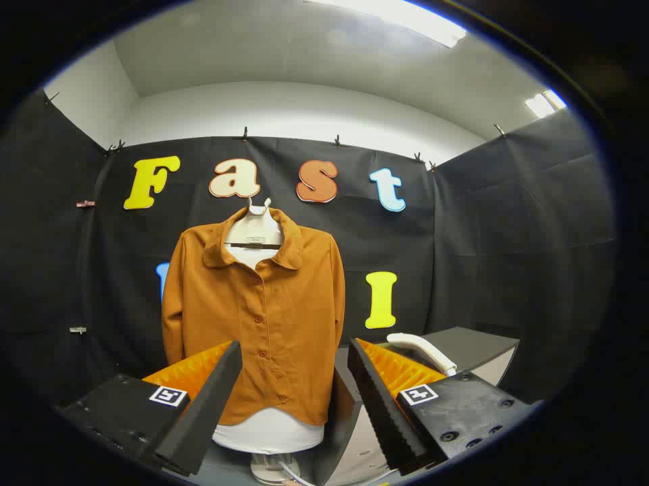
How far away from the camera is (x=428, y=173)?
1.241 m

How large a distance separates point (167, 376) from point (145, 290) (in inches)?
36.21

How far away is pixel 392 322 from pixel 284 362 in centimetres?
73.2

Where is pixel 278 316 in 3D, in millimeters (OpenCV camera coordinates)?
(-96, 182, 441)

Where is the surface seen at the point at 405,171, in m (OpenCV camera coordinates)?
(0.487, -0.482, 1.190)

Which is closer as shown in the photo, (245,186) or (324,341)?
(324,341)

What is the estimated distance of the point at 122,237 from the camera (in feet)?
2.246

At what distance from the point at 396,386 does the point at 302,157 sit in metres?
1.113

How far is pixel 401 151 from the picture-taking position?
126.0 cm

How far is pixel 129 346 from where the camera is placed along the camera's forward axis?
0.588 metres

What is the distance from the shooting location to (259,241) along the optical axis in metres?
0.493

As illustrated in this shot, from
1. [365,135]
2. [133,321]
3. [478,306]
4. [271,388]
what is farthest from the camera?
[365,135]

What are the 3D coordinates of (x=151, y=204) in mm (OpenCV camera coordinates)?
(-763, -211, 754)

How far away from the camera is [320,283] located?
490 millimetres

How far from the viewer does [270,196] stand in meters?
0.941

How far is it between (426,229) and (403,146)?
0.656m

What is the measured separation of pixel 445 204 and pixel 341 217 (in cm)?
66.5

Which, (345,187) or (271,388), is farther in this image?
(345,187)

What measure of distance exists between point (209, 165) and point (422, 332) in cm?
144.6

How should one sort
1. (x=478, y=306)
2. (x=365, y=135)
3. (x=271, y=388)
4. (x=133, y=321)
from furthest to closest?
(x=365, y=135) > (x=478, y=306) > (x=133, y=321) > (x=271, y=388)

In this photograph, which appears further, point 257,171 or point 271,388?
point 257,171

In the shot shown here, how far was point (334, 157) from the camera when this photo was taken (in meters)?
1.082

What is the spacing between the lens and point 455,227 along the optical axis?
1.082m
